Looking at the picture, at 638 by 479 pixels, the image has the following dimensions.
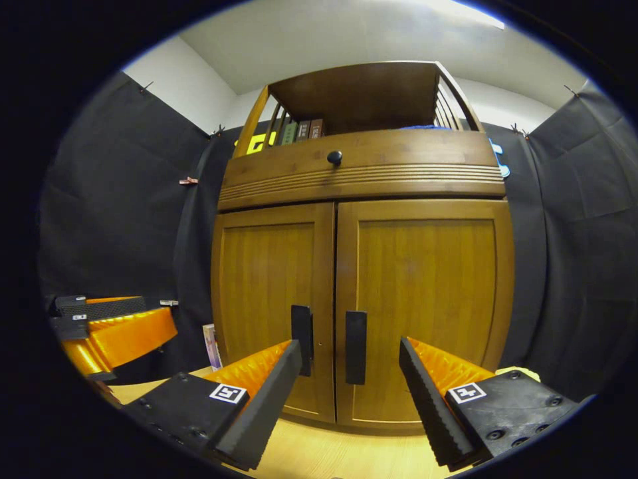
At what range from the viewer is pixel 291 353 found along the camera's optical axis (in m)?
0.12

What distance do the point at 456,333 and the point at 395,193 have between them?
0.831 feet

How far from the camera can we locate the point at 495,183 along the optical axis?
9.17 inches

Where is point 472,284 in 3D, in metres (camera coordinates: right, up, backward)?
(0.211, -0.071, -0.234)

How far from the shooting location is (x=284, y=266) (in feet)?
1.12

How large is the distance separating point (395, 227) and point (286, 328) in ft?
0.83

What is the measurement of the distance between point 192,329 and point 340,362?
0.88 metres

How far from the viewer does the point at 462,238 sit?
9.81 inches

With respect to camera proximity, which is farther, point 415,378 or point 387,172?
point 387,172

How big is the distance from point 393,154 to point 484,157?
0.16m

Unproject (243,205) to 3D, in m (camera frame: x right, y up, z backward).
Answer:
(-0.144, 0.073, -0.381)

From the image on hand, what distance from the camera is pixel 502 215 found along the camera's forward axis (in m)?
0.23

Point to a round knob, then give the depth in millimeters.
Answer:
[333, 158], 320 millimeters

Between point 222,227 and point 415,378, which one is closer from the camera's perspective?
point 415,378

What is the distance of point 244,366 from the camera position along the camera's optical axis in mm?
98

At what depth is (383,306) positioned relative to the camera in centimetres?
27.9

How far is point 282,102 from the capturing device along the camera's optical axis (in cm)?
63.6
